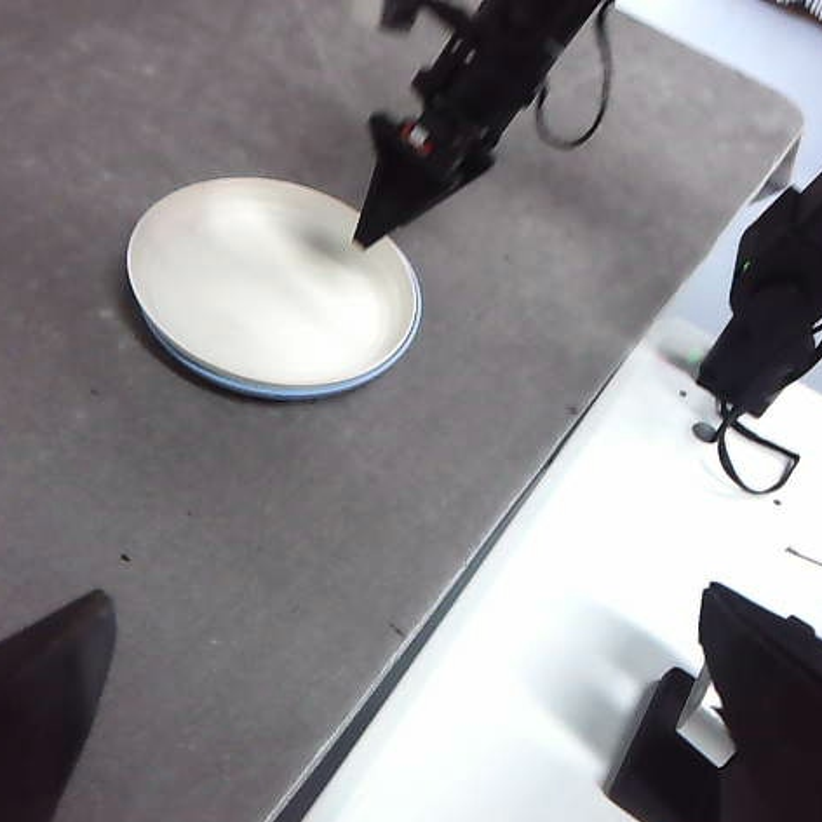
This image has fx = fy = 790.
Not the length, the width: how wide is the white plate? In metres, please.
0.204 m.

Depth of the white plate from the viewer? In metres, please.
0.590 m.

